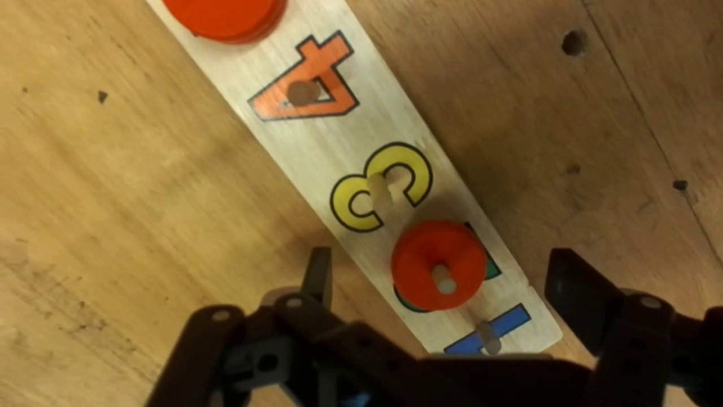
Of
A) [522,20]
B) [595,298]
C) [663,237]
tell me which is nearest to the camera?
[595,298]

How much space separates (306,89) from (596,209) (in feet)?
0.429

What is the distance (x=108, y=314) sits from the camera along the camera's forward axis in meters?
0.185

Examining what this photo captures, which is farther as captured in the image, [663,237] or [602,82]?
[663,237]

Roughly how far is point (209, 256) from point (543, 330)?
0.506 ft

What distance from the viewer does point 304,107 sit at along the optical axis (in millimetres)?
158

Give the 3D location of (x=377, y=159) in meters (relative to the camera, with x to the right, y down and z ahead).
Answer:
(0.005, -0.019, 0.165)

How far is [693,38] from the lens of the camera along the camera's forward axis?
157 millimetres

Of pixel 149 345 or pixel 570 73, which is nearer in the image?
pixel 570 73

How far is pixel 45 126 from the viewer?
159 mm

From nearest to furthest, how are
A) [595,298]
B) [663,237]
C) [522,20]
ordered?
[595,298] → [522,20] → [663,237]

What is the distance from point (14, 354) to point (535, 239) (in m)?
0.241

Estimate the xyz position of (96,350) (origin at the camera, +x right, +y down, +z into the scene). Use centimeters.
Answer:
(-12.3, 6.6, 19.0)

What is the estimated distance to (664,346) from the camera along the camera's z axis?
91 millimetres

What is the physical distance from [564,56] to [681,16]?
0.044 m

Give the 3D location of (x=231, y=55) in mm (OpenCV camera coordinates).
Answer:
(-48, -55, 152)

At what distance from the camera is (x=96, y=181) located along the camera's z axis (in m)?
0.167

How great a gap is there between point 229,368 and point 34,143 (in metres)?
0.130

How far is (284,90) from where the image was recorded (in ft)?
0.511

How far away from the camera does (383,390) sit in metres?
0.078

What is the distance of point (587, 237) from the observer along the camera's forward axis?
181mm

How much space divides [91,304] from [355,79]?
0.151 m
